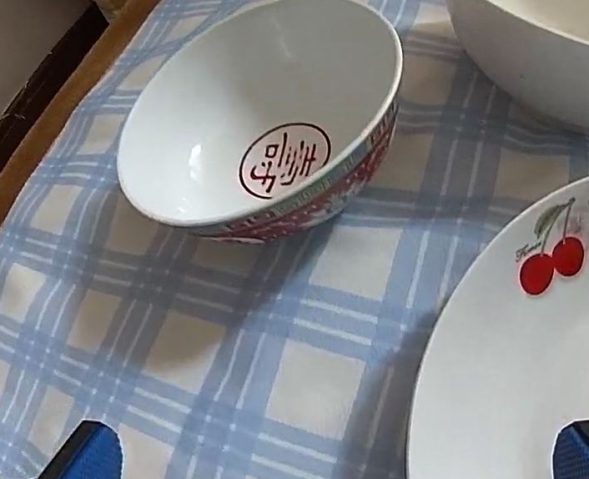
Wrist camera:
[request] Compared with the surface at (33, 204), is the surface at (130, 164) farther from the camera?
A) No
B) Yes
[reply] A
[request] From the camera, how far is the surface at (311, 311)?
A) 18 cm
B) 76 cm
C) 37 cm
[reply] A
[request] Between the surface at (33, 204) and the surface at (311, 311), how far is it?
A) 18 cm
B) 9 cm
C) 2 cm
D) 4 cm
[reply] A
[request] From this vantage point, how far off is the surface at (499, 96)?
A) 86 cm
B) 21 cm
C) 42 cm
D) 175 cm
[reply] B
[request] From where this photo was taken, how far away is the surface at (446, 395)?
A) 14 cm
B) 27 cm
C) 51 cm
D) 96 cm
[reply] A
[request] Tell me how far it is between the surface at (197, 451) and the surface at (130, 164).
A) 7 cm
B) 11 cm
C) 17 cm
[reply] B
